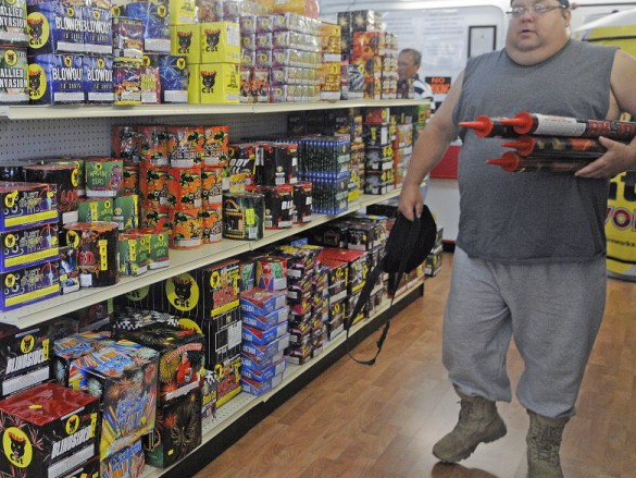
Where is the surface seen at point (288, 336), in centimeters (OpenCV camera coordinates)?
(-14, 46, 348)

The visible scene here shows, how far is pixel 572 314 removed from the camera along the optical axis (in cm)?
262

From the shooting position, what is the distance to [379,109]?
468cm

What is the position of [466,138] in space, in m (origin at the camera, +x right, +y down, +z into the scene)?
(0.55, -0.37, 2.75)

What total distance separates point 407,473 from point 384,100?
2.48 meters

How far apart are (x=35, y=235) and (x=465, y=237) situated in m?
1.51

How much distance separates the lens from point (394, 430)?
3289 mm

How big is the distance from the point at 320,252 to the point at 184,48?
1.27 m

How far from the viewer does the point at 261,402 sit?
3332 millimetres

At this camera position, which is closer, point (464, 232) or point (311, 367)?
point (464, 232)

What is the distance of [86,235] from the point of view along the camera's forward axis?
2.30m

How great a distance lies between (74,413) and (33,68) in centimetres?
101

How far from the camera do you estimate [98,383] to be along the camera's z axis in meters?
2.27

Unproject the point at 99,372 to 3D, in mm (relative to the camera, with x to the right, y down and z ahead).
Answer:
(-680, 416, 2280)

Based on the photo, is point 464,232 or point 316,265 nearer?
point 464,232

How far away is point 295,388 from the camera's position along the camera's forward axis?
12.0 ft

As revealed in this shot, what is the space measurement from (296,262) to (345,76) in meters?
1.24

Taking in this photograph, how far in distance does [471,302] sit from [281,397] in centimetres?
116

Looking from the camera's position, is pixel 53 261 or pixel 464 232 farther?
pixel 464 232

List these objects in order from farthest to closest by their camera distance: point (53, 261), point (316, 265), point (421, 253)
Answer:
point (316, 265), point (421, 253), point (53, 261)

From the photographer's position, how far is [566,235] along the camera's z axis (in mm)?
2548

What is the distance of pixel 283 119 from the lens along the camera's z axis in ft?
15.1

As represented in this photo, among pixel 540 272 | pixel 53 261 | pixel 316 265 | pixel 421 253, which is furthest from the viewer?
pixel 316 265
